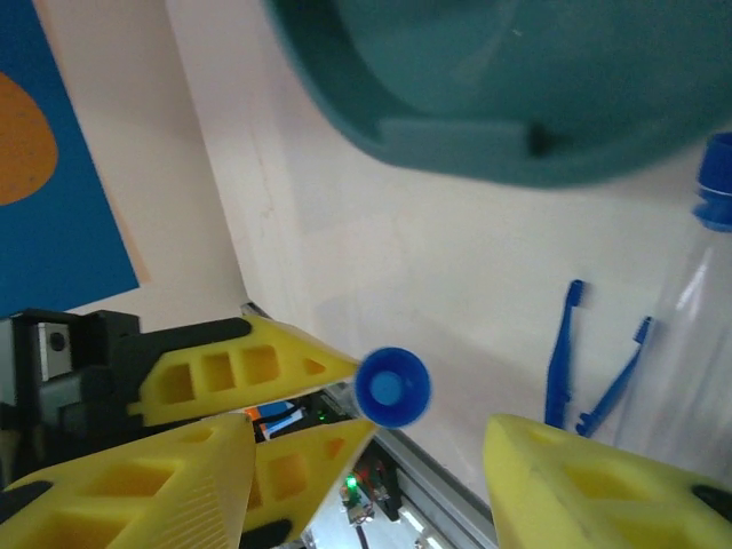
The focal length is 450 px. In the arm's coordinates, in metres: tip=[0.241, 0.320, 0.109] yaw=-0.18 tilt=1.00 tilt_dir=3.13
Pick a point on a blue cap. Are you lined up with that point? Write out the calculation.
Blue cap: pixel (392, 388)
Spot straight below the gripper: (430, 402)
Error right in the picture ≈ -0.007 m
Error up in the picture ≈ 0.001 m
Picture right, in the arm's axes = (cos(yaw), sin(yaw)) = (cos(-0.18), sin(-0.18)) = (0.984, -0.179)
Picture up, in the arm's axes = (-sin(yaw), cos(yaw)) = (0.179, 0.984)
Move = error right × picture right + error up × picture up = -0.007 × (0.984, -0.179) + 0.001 × (0.179, 0.984) = (-0.007, 0.002) m
Target = tip + move = (0.241, 0.320) + (-0.007, 0.002) = (0.234, 0.322) m
Distance to move = √((-0.007)² + 0.002²) = 0.007 m
Lined up (within 0.02 m)? 0.007 < 0.02, so yes
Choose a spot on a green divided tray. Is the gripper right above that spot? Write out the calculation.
Green divided tray: pixel (530, 92)
Spot straight below the gripper: (430, 402)
Error right in the picture ≈ -0.053 m, ignoring height (the point only appears right of the landing spot because of the viewpoint)
Error up in the picture ≈ 0.046 m
Picture right, in the arm's axes = (cos(yaw), sin(yaw)) = (cos(-0.18), sin(-0.18)) = (0.984, -0.179)
Picture up, in the arm's axes = (-sin(yaw), cos(yaw)) = (0.179, 0.984)
Move = error right × picture right + error up × picture up = -0.053 × (0.984, -0.179) + 0.046 × (0.179, 0.984) = (-0.044, 0.055) m
Target = tip + move = (0.241, 0.320) + (-0.044, 0.055) = (0.197, 0.375) m
Distance to move = √((-0.044)² + 0.055²) = 0.070 m
Lined up (within 0.02 m)? 0.070 ≥ 0.02, so no
